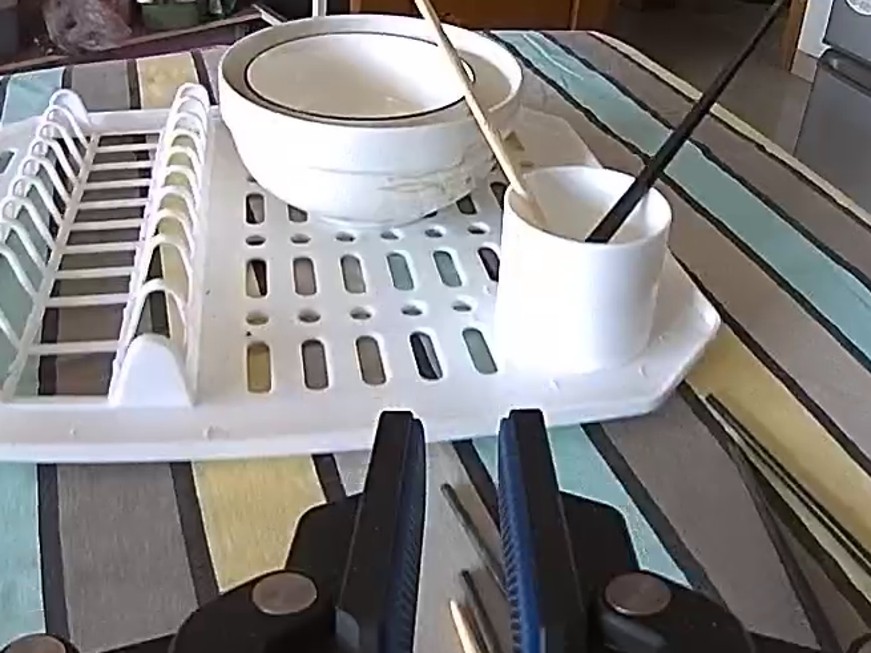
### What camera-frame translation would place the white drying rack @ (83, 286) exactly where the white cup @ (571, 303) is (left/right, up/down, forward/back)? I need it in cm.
right: 22.0 cm / down: 0.2 cm / back: 3.9 cm

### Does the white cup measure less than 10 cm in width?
yes

